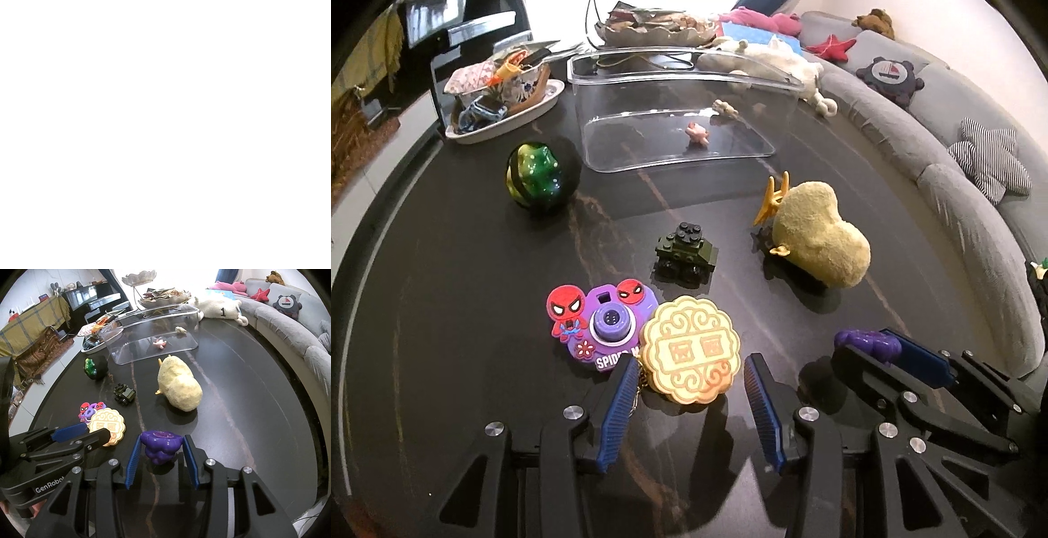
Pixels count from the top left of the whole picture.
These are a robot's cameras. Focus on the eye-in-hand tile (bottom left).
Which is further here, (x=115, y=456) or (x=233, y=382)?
(x=233, y=382)

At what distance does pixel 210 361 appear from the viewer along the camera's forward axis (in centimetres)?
24.1

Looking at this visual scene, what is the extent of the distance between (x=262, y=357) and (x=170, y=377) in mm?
257

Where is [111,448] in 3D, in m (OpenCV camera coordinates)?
(-0.073, 0.065, 0.167)

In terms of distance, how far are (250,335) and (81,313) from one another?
1914mm

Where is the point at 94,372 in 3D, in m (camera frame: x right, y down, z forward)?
(-0.152, -0.071, 0.249)

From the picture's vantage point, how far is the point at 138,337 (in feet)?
0.797

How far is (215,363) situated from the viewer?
0.234 m

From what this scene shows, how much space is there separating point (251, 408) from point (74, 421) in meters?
0.325

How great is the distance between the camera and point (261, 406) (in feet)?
0.509

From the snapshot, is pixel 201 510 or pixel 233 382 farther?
pixel 233 382

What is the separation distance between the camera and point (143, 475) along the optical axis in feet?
0.449

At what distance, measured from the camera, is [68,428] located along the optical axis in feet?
0.443

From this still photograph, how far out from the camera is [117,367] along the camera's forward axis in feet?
0.973

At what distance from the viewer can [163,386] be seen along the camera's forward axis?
0.569 feet

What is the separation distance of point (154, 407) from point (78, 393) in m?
0.218

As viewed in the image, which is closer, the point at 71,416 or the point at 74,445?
the point at 74,445
